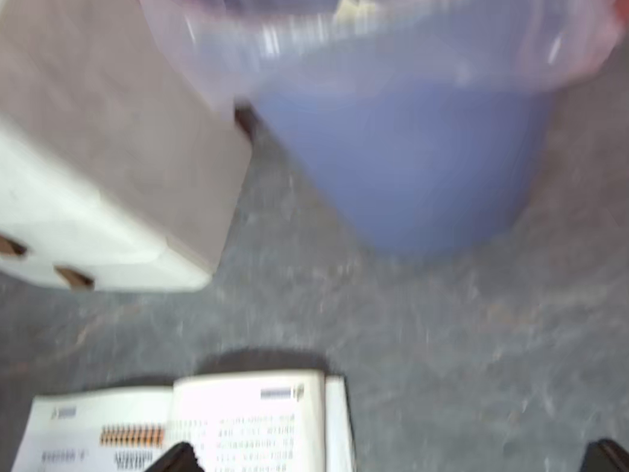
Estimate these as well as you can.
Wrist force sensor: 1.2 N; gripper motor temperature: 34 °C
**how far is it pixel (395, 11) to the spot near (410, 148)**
about 3.4 in

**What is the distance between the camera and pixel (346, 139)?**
about 8.5 in

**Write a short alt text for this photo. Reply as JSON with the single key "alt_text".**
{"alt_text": "A blurry view from above of a blue bin with a clear plastic liner, a pale box-like object and an open book on a grey floor."}

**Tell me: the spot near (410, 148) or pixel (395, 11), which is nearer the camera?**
pixel (395, 11)

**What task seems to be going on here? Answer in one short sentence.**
The gripper may be about to pick up something from the floor, perhaps to tidy up, but the photo doesn't make the task certain.

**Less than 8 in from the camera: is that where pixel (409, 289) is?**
no

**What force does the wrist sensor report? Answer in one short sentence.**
The wrist force sensor reports 1.2 N.

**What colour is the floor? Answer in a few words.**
Dark grey

